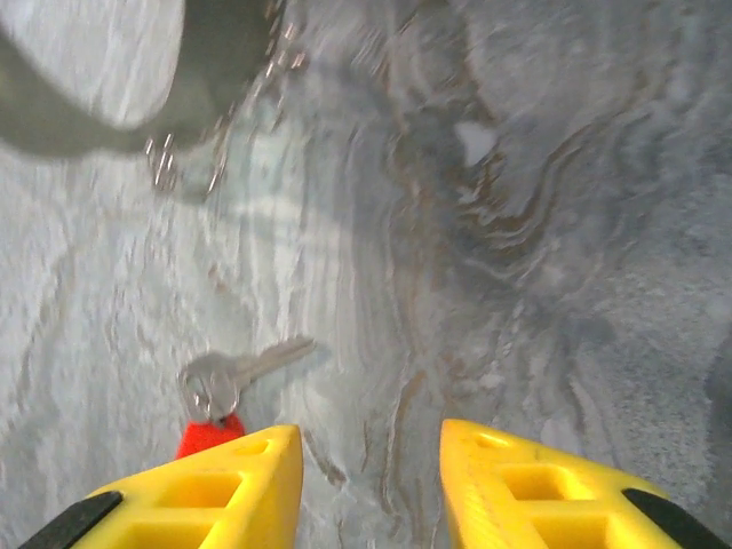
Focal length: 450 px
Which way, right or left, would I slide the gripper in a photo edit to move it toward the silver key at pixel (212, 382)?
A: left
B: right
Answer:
A
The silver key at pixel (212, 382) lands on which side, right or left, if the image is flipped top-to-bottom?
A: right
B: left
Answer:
B
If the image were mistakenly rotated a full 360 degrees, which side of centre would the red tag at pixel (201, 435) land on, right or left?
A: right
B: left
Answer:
B
